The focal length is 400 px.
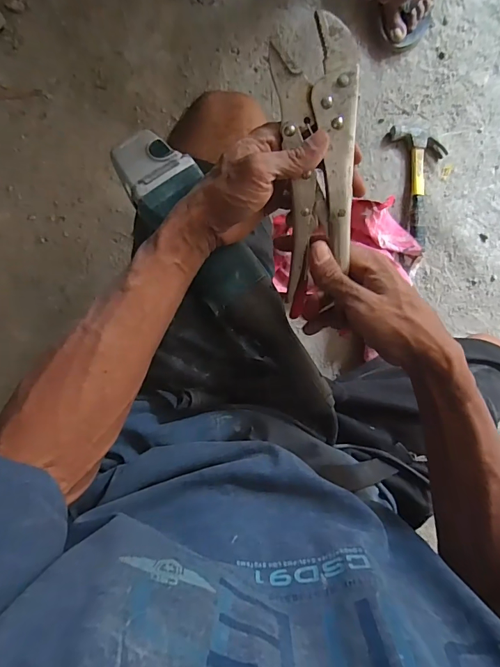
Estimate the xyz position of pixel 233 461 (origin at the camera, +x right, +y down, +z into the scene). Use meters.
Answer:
(-0.013, 0.107, 0.349)

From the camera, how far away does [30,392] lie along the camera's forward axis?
0.965 ft

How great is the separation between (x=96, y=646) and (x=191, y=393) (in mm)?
213

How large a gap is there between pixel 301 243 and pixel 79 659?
0.934ft

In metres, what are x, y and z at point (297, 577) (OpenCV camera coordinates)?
(0.032, 0.162, 0.280)

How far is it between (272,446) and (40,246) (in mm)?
521

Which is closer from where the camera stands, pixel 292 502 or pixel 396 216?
pixel 292 502

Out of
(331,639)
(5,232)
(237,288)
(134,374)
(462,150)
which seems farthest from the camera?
(462,150)

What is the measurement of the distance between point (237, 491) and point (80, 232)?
507 millimetres

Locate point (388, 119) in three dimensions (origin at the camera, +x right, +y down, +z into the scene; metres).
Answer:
(0.250, -0.387, 0.693)

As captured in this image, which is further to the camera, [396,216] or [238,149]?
[396,216]

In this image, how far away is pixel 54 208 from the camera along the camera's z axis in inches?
25.73

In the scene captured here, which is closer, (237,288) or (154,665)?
(154,665)

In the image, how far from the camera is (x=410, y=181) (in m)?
0.684

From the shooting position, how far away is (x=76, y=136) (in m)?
0.653

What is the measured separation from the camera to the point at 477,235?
0.711m

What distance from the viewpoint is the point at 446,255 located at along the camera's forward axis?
2.324 feet

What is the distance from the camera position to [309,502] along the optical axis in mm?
352

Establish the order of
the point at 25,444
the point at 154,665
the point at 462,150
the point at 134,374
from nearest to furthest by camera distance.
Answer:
the point at 154,665, the point at 25,444, the point at 134,374, the point at 462,150

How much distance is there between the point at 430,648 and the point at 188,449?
0.212 m

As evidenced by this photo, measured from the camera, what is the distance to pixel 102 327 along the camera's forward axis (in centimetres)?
30.6

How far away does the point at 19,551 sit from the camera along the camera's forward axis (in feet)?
0.749

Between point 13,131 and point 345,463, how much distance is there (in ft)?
2.291
